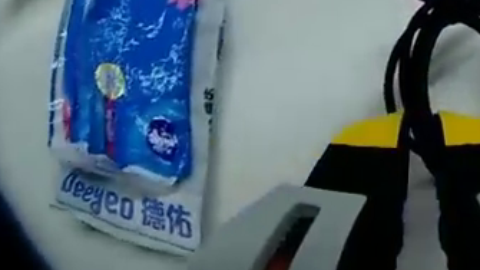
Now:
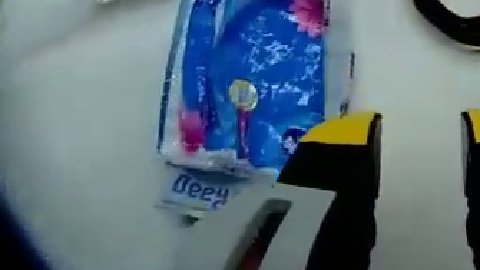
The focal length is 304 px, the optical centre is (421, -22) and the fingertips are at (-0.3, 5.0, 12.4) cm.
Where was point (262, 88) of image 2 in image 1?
[129, 72]
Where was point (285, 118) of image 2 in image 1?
[150, 107]
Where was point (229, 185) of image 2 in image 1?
[103, 184]
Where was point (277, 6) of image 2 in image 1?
out of view
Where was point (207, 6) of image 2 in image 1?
out of view
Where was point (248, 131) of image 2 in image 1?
[115, 123]
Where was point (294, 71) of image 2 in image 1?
[160, 51]
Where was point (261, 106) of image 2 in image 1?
[128, 94]
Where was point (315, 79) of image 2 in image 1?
[181, 60]
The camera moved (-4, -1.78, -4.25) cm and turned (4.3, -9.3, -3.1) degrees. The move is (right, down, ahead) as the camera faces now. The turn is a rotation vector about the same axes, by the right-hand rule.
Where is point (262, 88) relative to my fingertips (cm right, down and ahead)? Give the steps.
Match in image 1: (129, 72)
Lens distortion: too large to triangulate
Depth by eye ~ 15.5 cm
Right of the camera ~ -9.4 cm
Down from the camera ~ 6.5 cm
From the fingertips = (right, down, depth) - fingertips = (-9.4, 6.5, 15.5) - (-0.3, 5.0, 12.4) = (-9.1, 1.5, 3.1) cm
Between the fingers? no
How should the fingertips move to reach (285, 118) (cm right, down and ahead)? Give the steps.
Match in image 1: (150, 107)
Lens distortion: too large to triangulate
Depth by eye ~ 15.0 cm
Right of the camera ~ -7.8 cm
Down from the camera ~ 8.1 cm
From the fingertips = (right, down, depth) - fingertips = (-7.8, 8.1, 15.0) - (-0.3, 5.0, 12.4) = (-7.5, 3.1, 2.6) cm
Between the fingers? no
